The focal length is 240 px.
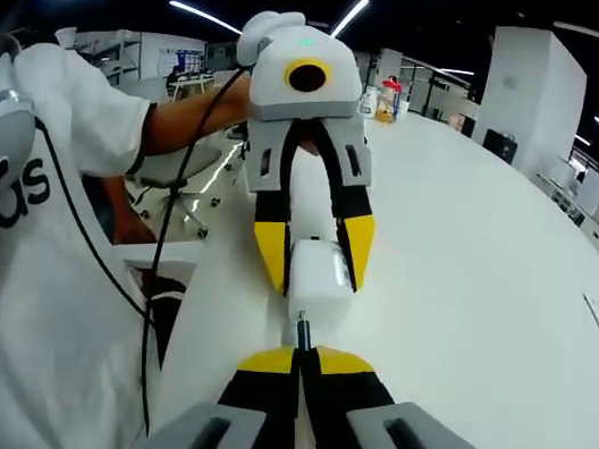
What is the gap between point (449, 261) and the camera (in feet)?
0.68

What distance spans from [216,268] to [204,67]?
7662 millimetres

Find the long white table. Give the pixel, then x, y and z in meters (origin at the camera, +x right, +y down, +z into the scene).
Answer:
(473, 274), at (0.180, 0.048, 0.195)

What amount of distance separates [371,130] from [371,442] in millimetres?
705

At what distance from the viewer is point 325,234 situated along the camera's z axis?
0.22 m

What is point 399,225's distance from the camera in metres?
0.25

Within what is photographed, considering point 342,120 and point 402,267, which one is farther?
point 402,267

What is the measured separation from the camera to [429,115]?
5.46 m

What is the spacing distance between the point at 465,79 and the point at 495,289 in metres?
6.90

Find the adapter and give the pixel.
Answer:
[318, 277]

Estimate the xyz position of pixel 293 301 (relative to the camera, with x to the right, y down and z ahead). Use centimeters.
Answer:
(-0.4, 4.4, 13.1)

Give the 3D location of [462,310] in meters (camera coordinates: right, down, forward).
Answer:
(0.138, 0.070, 0.159)

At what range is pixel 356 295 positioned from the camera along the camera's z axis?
0.17m

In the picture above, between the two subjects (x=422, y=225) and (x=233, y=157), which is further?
(x=233, y=157)

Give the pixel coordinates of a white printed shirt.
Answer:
(31, 274)

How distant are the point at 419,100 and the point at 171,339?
747.6 centimetres

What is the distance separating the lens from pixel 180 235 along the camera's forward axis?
1.32m

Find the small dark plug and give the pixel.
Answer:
[301,333]

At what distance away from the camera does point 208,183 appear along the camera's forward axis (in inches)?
72.05

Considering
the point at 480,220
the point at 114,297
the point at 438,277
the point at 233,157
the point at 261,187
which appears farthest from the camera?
the point at 233,157

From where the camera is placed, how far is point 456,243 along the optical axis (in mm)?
236
